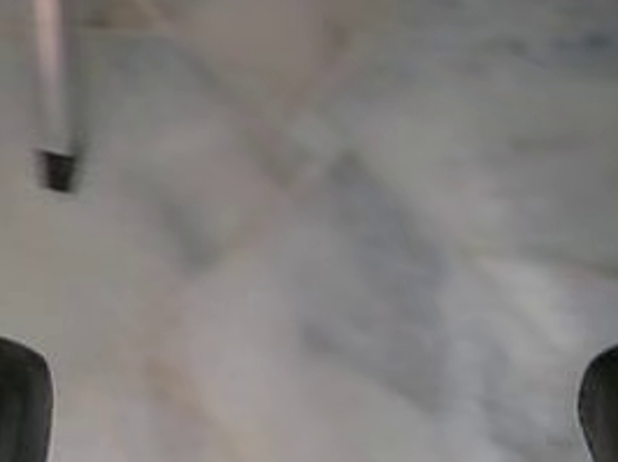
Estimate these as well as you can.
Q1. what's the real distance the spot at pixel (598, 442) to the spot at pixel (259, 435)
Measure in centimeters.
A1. ~55.5 centimeters

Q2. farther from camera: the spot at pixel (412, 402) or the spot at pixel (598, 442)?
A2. the spot at pixel (412, 402)

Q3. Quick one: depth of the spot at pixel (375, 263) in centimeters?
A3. ~66.8 centimeters

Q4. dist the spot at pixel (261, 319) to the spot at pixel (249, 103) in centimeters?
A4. ~15.6 centimeters

